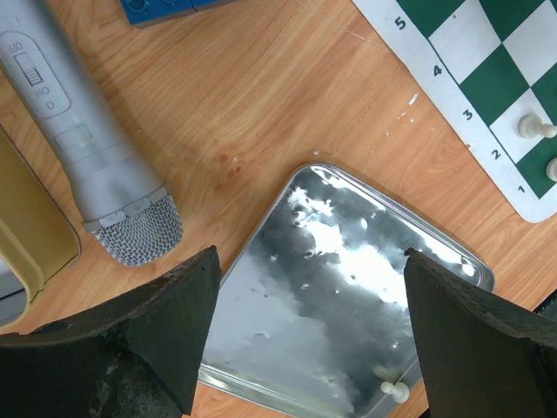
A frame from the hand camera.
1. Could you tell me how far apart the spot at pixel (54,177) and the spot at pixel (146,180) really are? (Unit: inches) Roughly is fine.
Approx. 3 in
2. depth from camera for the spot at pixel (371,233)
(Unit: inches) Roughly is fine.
Approx. 10 in
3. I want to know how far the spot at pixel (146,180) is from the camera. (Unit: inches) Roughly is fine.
Approx. 8 in
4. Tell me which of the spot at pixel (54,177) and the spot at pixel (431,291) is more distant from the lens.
The spot at pixel (54,177)
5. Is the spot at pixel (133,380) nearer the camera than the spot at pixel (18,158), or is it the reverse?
The spot at pixel (133,380)
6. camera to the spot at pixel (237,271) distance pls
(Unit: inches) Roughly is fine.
Approx. 10 in
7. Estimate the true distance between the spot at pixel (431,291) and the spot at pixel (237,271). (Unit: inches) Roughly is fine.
Approx. 7 in
